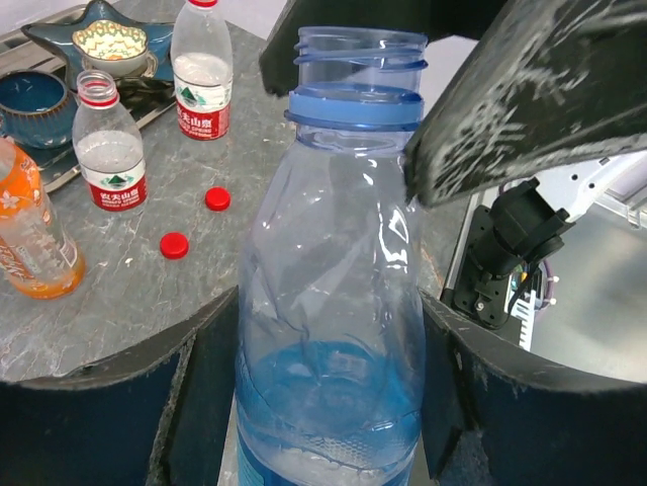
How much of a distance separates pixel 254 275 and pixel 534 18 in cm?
8.0

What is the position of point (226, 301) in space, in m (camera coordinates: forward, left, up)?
(0.126, 0.033, -0.018)

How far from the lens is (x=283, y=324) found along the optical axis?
10.0cm

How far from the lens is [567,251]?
0.62 metres

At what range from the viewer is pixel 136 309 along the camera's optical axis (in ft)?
1.37

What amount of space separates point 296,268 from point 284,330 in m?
0.02

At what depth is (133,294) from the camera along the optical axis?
16.77 inches

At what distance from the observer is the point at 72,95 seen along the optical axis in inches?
19.10

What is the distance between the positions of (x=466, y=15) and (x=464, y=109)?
0.343 feet

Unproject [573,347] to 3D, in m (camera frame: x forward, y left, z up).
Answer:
(0.529, -0.330, -0.139)

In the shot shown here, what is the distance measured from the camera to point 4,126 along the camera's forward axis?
45.4cm

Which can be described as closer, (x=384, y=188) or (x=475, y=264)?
(x=384, y=188)

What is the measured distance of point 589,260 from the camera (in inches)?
24.73

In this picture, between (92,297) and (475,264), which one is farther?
(475,264)

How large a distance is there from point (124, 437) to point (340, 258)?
0.180ft

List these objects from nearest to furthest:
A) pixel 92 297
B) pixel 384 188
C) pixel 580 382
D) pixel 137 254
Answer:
pixel 580 382, pixel 384 188, pixel 92 297, pixel 137 254

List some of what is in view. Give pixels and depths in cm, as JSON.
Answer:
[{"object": "blue cup", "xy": [30, 101], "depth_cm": 48.0}]

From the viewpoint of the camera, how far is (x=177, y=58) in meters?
0.43
